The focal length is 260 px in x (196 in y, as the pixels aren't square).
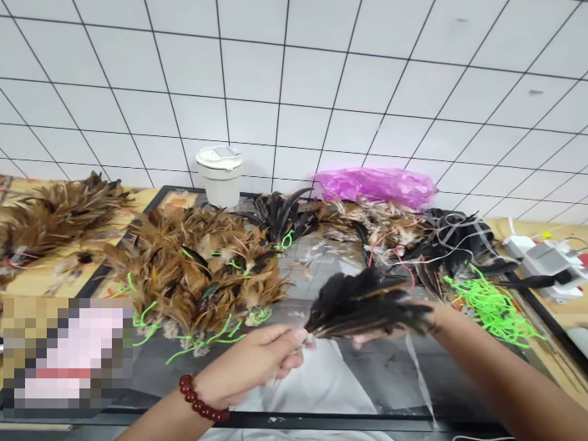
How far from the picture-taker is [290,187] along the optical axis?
67.2 centimetres

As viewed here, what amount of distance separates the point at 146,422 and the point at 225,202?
510 millimetres

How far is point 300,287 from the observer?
449 mm

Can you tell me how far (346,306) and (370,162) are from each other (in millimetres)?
476

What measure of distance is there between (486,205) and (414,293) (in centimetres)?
46.8

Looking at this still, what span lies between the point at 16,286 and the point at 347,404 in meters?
0.611

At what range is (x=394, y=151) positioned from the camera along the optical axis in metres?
0.611

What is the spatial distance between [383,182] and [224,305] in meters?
0.491

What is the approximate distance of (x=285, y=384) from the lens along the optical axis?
417 millimetres

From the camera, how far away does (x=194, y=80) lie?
0.504 m

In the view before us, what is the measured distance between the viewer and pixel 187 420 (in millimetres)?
182

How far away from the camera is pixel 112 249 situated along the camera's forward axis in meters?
0.431

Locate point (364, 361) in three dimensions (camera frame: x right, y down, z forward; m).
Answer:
(0.298, 0.786, 1.009)

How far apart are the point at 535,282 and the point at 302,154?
583 mm

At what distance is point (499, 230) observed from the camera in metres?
0.736

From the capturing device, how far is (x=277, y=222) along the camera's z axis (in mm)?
541

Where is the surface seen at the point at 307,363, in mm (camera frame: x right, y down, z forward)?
(26, 344, 433)

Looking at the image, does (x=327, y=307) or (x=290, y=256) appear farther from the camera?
(x=290, y=256)

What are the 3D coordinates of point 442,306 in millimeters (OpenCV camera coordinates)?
(178, 136, 301)
